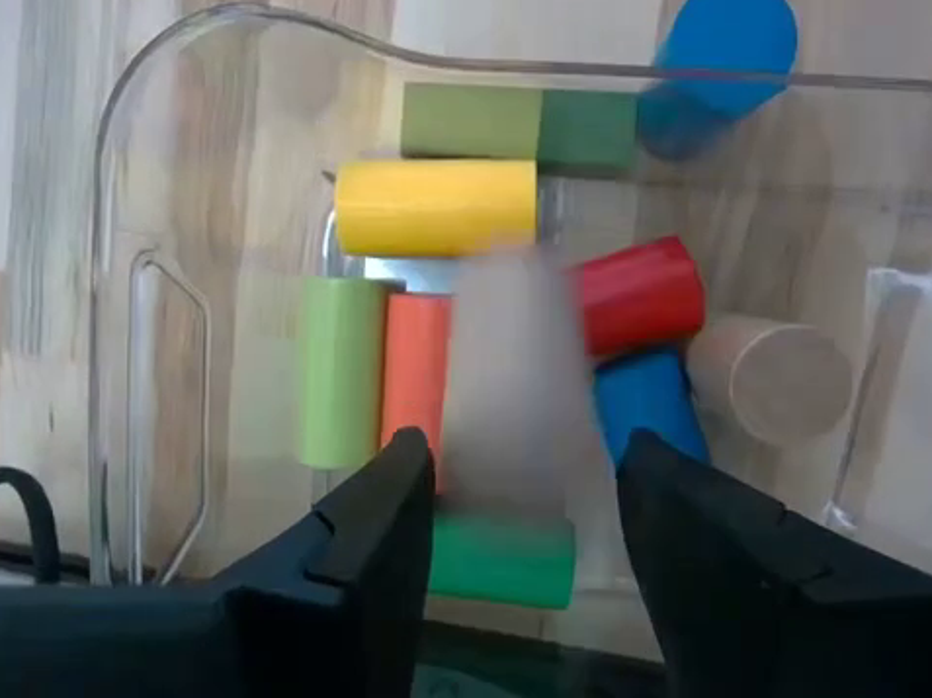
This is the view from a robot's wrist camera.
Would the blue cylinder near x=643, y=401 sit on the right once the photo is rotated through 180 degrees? No.
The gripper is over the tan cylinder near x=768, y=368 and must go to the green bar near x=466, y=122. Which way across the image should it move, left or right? Left.
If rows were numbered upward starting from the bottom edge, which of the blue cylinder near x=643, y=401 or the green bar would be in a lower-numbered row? The blue cylinder.
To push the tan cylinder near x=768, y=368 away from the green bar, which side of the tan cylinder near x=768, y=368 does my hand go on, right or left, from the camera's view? Left.
